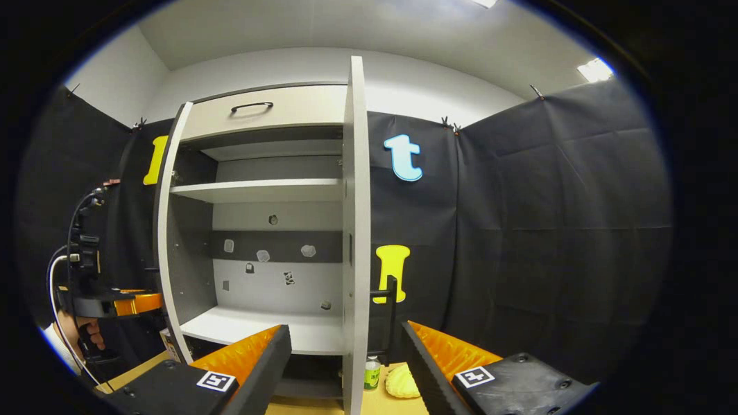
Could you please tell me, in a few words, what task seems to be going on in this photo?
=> Opening or closing a cabinet
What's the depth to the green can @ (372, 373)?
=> 21.5 inches
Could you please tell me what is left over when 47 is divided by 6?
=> The remainder is 5, because 6 times 7 is 42.
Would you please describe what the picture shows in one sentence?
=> A wide-angle view from a gripper shows an open, mostly empty white and grey furniture unit in front of black sheets, with a hand holding another device at the left.
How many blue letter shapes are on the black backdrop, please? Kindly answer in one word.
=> One
